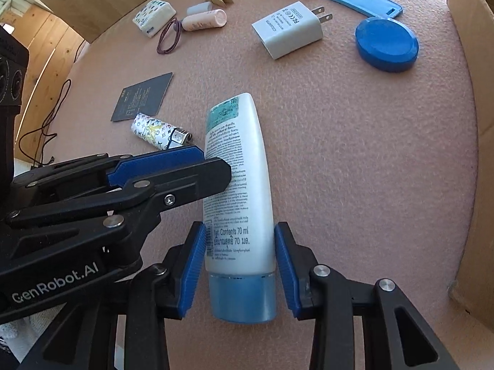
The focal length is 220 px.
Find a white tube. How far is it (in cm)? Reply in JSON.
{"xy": [238, 155], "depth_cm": 11.1}
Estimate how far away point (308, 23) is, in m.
0.128
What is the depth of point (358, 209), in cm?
11.4
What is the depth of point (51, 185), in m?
0.083
